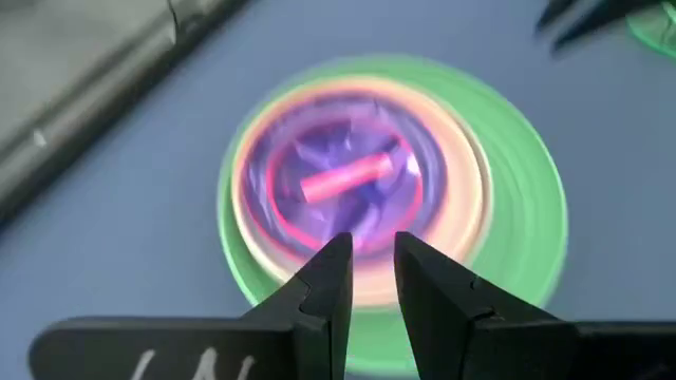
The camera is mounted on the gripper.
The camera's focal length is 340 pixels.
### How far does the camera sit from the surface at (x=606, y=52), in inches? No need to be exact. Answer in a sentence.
The distance between the lens and the surface at (x=606, y=52) is 16 in.

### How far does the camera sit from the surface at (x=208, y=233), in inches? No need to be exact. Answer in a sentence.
The distance between the lens and the surface at (x=208, y=233) is 12 in.

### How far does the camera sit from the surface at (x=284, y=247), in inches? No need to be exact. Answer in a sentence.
The distance between the lens and the surface at (x=284, y=247) is 9 in.

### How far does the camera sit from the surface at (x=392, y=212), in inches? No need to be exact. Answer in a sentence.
The distance between the lens and the surface at (x=392, y=212) is 10 in.

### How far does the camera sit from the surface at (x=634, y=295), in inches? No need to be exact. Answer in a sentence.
The distance between the lens and the surface at (x=634, y=295) is 11 in.

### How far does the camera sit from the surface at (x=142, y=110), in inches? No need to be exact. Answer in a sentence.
The distance between the lens and the surface at (x=142, y=110) is 14 in.

